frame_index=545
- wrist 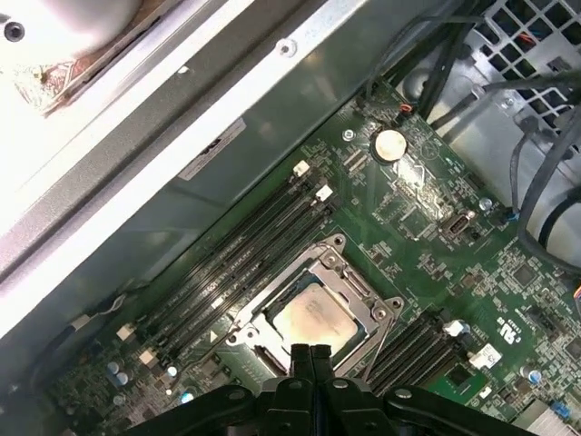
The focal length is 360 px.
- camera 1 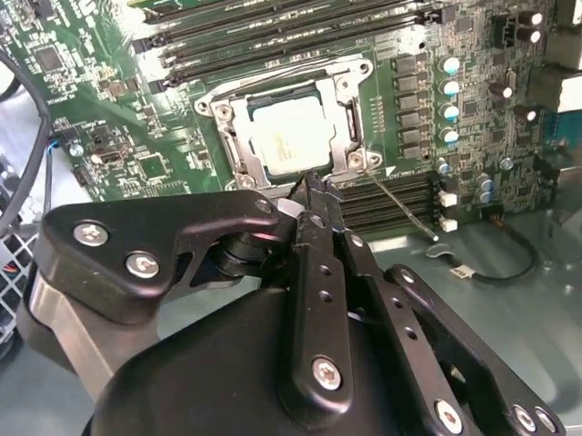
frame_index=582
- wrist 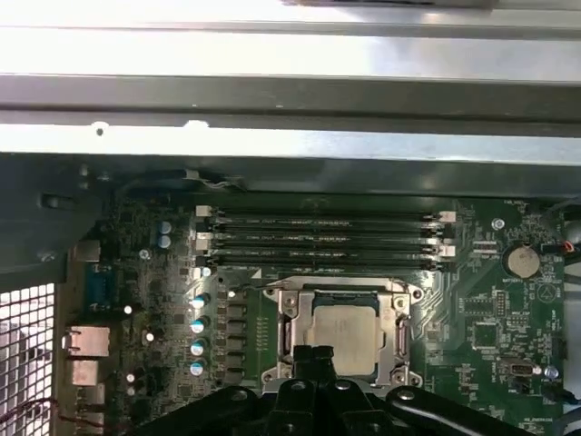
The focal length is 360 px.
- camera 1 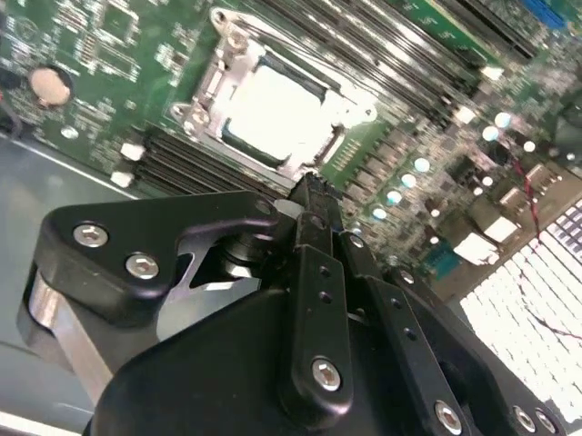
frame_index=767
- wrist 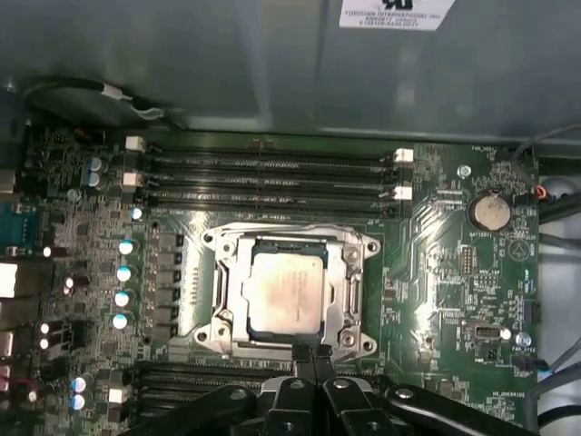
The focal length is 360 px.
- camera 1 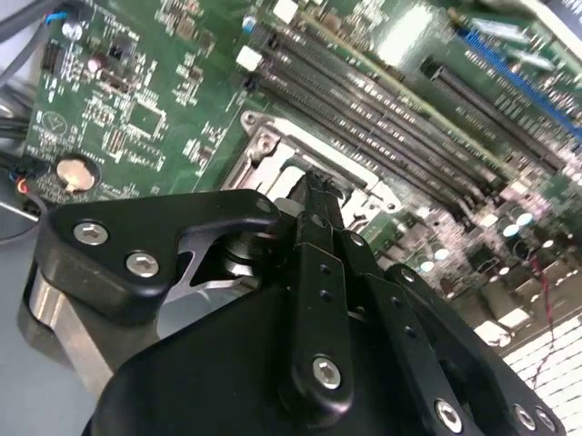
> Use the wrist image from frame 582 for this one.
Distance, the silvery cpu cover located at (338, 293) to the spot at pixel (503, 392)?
Roughly 12.5 cm.
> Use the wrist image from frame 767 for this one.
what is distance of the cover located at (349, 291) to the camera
That's 19.9 cm.
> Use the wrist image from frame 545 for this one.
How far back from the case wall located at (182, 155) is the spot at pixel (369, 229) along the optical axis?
Roughly 14.8 cm farther from the camera.
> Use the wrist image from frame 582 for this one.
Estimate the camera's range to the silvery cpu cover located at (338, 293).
22.7 cm.
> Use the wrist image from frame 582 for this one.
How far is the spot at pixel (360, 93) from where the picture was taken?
8.3 cm or so.
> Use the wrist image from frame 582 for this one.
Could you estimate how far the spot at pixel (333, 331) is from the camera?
It's 22.3 cm away.
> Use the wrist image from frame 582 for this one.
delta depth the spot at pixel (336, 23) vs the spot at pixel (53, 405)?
6.6 cm farther.
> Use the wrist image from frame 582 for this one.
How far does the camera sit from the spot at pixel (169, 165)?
Close to 17.3 cm.
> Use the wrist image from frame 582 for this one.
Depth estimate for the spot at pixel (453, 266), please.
Roughly 23.1 cm.
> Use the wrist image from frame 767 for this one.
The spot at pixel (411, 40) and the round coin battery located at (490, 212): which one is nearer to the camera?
Should be the spot at pixel (411, 40).
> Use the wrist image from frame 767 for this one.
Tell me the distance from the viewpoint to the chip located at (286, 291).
Estimated at 19.7 cm.
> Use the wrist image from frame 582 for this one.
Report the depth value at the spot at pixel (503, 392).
Looks like 22.9 cm.
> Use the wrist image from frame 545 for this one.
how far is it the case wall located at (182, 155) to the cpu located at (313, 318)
approx 16.3 cm
